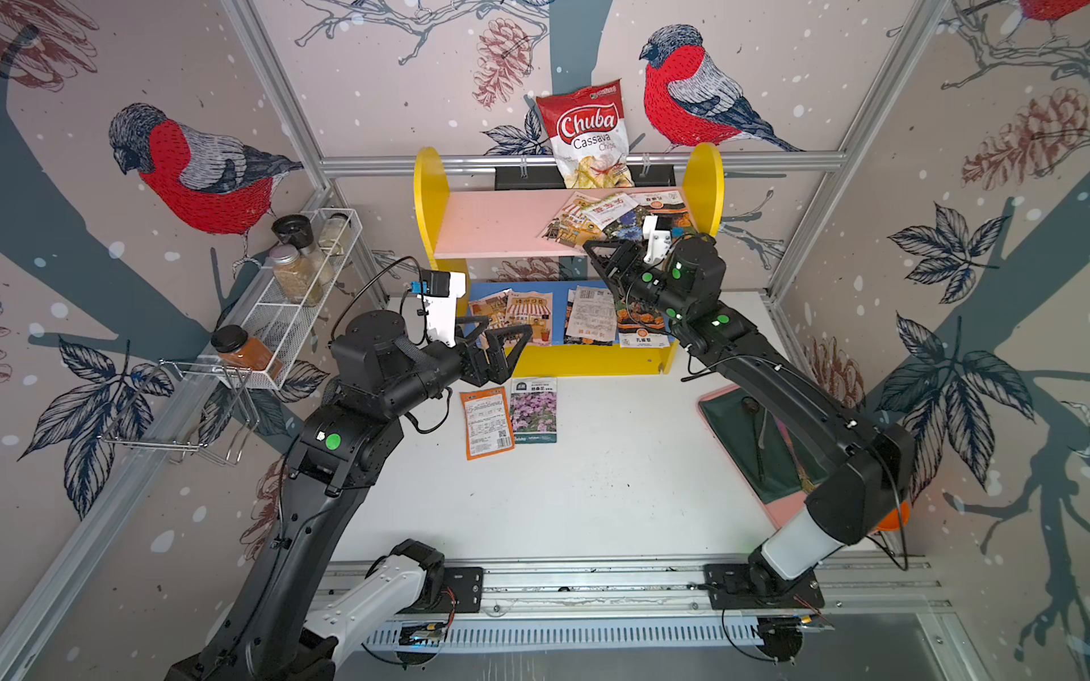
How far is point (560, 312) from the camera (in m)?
0.996
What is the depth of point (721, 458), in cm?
91.0
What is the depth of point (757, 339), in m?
0.548
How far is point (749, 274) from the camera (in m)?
1.243
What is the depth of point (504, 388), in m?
1.028
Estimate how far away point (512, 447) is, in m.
0.924
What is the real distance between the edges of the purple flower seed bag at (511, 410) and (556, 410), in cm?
10.8
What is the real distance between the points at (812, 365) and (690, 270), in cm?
78.5
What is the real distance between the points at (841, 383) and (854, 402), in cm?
5.8
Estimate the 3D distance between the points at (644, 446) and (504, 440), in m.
0.314
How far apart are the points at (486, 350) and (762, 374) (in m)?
0.343
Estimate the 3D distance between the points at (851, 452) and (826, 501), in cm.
7.3
